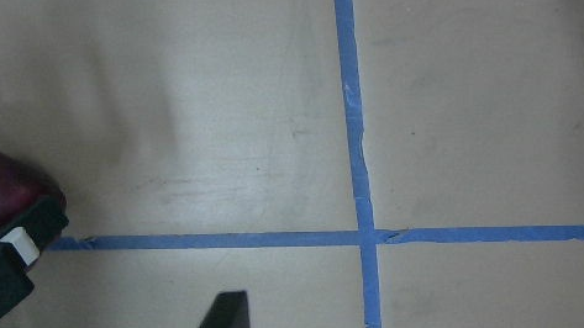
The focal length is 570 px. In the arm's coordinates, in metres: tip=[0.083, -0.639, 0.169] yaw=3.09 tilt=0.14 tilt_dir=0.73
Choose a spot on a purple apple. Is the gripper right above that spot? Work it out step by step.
Purple apple: at (11, 184)
Where the gripper would land: (428, 134)
Gap right in the image ≈ -0.249 m
Gap up in the image ≈ -0.029 m
Image right, in the arm's axes = (cos(yaw), sin(yaw)) = (cos(3.09), sin(3.09)) = (-0.999, 0.052)
Image up, in the arm's axes = (-sin(yaw), cos(yaw)) = (-0.052, -0.999)
Move = gap right * image right + gap up * image up = -0.249 * (-0.999, 0.052) + (-0.029) * (-0.052, -0.999) = (0.250, 0.016) m
Target = tip + move = (0.083, -0.639) + (0.250, 0.016) = (0.333, -0.623) m
Distance to move = sqrt(0.250^2 + 0.016^2) = 0.251 m
Lined up (within 0.02 m)? 0.251 >= 0.02, so no
